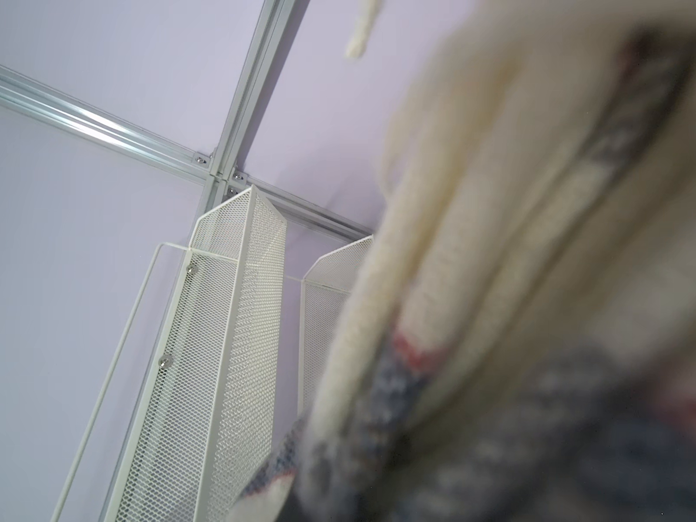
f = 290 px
Q1. What's nearer the camera in this picture, the spot at pixel (110, 470) or the spot at pixel (248, 135)?
a. the spot at pixel (110, 470)
b. the spot at pixel (248, 135)
A1. a.

Q2. From the camera's point of view, is the spot at pixel (24, 309) or the spot at pixel (76, 118) farther away?
a. the spot at pixel (76, 118)
b. the spot at pixel (24, 309)
A2. a.

Q3. Is the spot at pixel (185, 192) or the spot at pixel (125, 367) the nearer one?
a. the spot at pixel (125, 367)
b. the spot at pixel (185, 192)
A3. a.

Q4. If you measured straight from the spot at pixel (70, 396) to the spot at pixel (110, 470) with a ruler, what would you get in inches? No need to be exact.
A4. 3 in

Q5. Depth of the spot at pixel (70, 396) from the viewer?
a. 11 in
b. 2 in
c. 1 in
d. 5 in
A5. a.

Q6. Straight-line distance, the spot at pixel (248, 135) to the spot at pixel (76, 118)?
a. 6 in
b. 9 in
A6. b.

Q7. Could you work out the distance between the spot at pixel (185, 192) and the spot at pixel (125, 367)?
a. 94 in
b. 10 in
c. 45 in
d. 21 in
A7. b.

